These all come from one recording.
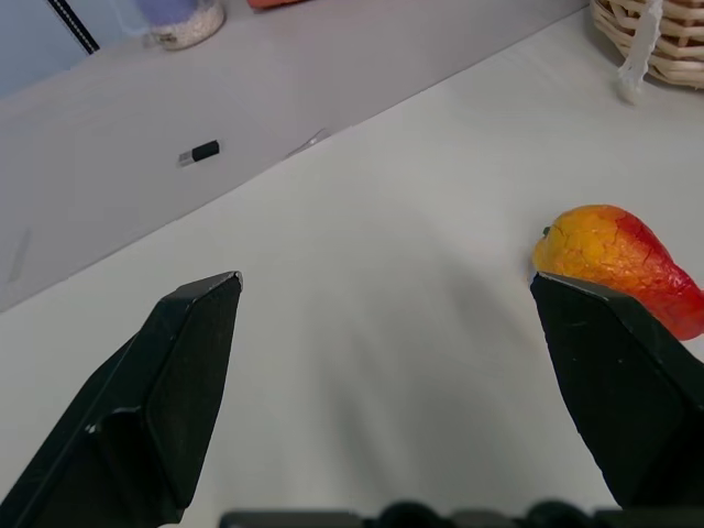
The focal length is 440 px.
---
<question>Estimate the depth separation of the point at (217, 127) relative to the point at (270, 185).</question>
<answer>6.7 cm</answer>
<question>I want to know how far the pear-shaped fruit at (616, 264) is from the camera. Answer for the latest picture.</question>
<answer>17.3 cm</answer>
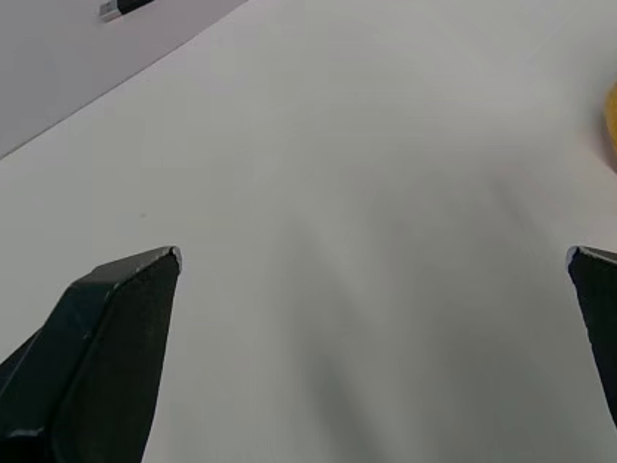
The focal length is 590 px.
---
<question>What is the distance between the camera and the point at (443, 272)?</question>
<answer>19.9 cm</answer>
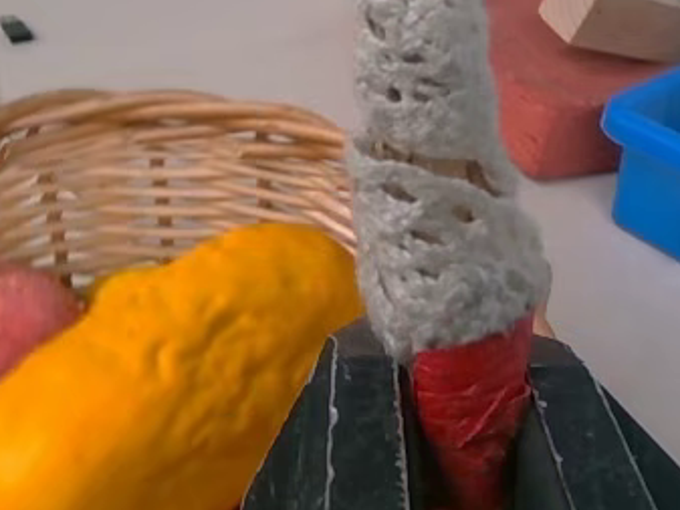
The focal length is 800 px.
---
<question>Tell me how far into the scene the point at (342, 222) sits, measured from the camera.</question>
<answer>23.1 cm</answer>
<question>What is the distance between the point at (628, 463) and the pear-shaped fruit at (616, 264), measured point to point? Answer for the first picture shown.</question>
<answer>12.5 cm</answer>
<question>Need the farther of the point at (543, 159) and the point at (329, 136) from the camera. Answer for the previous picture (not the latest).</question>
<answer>The point at (329, 136)</answer>
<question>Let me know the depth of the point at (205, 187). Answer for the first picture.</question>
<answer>34.3 cm</answer>
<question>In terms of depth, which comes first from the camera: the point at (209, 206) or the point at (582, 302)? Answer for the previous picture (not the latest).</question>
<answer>The point at (582, 302)</answer>
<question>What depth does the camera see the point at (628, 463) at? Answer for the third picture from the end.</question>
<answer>6.9 cm</answer>
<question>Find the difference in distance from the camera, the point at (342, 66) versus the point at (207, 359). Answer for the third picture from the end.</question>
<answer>31.0 cm</answer>
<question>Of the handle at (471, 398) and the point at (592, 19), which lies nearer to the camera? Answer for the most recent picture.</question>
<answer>The handle at (471, 398)</answer>
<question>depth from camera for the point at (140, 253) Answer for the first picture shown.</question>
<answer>31.9 cm</answer>
